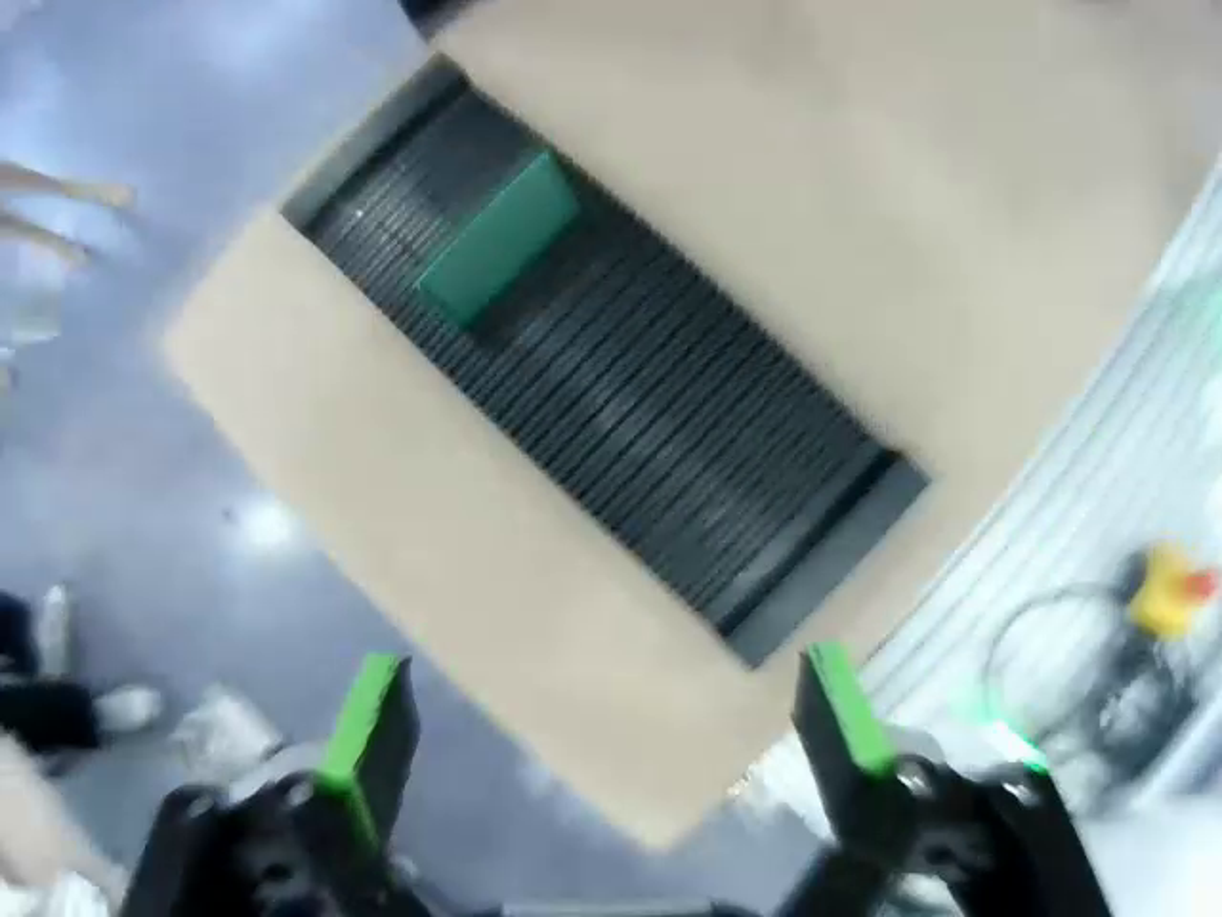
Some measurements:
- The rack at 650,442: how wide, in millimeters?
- 172 millimeters
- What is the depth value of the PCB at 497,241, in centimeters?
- 43.1 centimeters
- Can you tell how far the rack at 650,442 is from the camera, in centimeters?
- 46.3 centimeters
